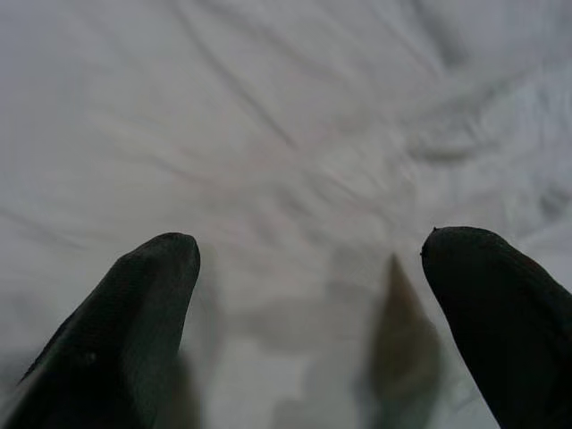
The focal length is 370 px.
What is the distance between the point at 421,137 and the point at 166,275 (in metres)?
0.14

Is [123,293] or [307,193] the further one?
[307,193]

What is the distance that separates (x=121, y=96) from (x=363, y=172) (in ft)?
0.37

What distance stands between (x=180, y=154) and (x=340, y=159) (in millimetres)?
70

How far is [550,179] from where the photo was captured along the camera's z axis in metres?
0.16

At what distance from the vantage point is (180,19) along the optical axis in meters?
0.19

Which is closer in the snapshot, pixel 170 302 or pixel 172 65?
pixel 170 302

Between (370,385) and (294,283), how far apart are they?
0.04 meters

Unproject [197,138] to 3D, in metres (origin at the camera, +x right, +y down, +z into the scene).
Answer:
(-0.043, -0.035, 0.165)

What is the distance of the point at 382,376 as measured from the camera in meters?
0.10

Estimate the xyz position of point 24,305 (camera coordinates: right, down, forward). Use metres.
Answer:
(-0.084, 0.028, 0.112)

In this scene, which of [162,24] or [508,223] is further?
[162,24]

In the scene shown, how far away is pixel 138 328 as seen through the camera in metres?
0.06

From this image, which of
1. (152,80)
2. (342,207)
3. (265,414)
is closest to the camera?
(265,414)

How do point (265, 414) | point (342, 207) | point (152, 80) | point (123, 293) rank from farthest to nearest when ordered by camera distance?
point (152, 80) → point (342, 207) → point (265, 414) → point (123, 293)

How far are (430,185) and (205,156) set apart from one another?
0.312 ft

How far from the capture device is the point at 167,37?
0.18 m

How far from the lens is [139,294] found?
68mm

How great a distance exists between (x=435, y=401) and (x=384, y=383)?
15 mm

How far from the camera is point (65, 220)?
13.2cm

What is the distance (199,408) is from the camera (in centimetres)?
9.6

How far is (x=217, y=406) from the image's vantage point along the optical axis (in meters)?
0.10

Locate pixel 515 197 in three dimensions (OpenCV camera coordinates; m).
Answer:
(0.092, -0.007, 0.148)
